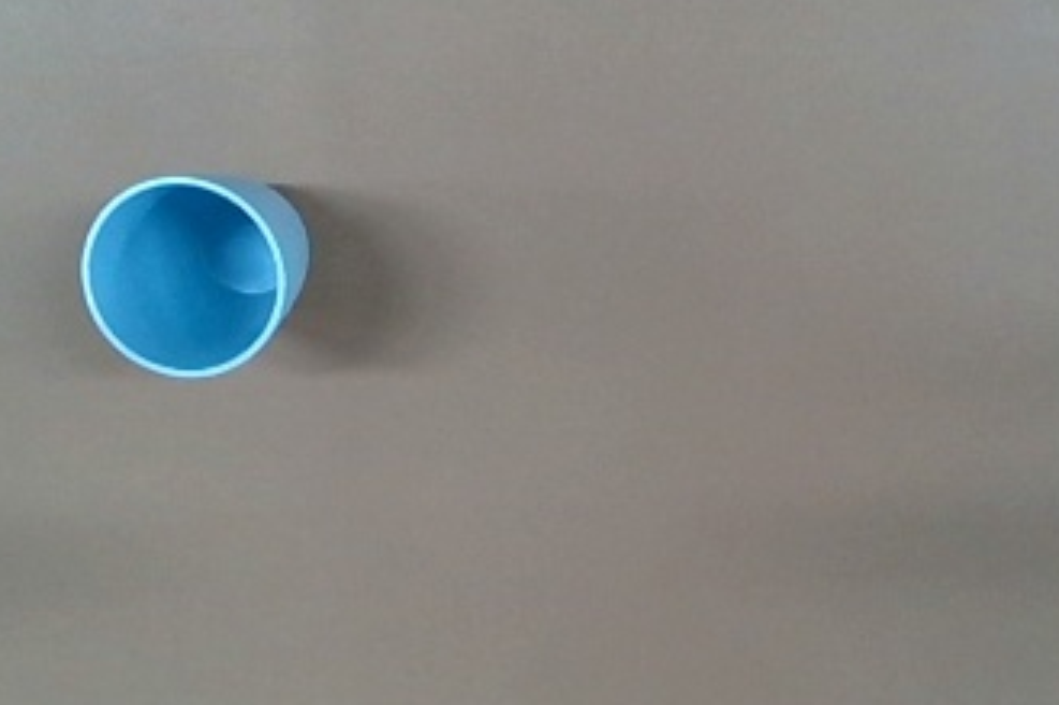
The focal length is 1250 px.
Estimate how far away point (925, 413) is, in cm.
59.0
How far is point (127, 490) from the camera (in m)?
0.607
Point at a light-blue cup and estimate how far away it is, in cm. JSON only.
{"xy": [197, 255], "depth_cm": 57.3}
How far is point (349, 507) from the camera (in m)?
0.607
